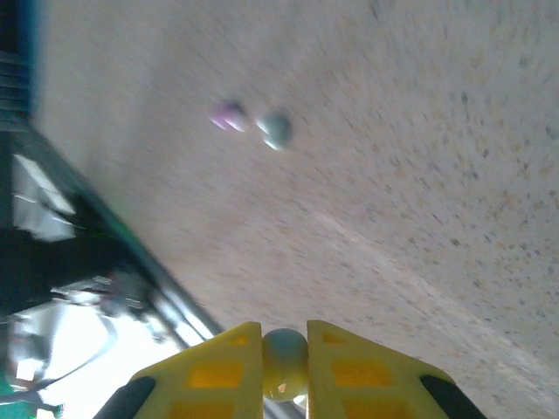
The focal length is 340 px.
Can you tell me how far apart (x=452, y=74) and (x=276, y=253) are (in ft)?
0.536

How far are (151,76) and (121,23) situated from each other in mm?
71

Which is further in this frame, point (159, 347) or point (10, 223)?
point (10, 223)

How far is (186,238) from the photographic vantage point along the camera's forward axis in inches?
12.98

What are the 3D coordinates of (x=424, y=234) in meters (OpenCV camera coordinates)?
(0.081, 0.012, 0.192)

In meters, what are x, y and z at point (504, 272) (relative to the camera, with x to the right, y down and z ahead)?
(0.113, 0.030, 0.171)

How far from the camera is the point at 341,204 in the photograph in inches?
8.71

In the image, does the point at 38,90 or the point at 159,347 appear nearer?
the point at 159,347

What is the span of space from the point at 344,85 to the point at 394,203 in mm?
77

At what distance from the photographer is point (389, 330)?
215 millimetres

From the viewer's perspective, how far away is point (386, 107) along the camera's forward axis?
0.634 ft

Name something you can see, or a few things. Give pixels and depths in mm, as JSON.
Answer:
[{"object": "mint bud", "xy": [285, 366], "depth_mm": 83}]

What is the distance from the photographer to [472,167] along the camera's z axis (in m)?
0.172

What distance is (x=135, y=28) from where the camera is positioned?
32.3cm

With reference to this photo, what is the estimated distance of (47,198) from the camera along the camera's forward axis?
52.6 centimetres

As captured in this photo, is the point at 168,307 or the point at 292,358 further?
the point at 168,307

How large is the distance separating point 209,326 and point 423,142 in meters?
0.254

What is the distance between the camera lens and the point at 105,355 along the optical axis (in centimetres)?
50.8
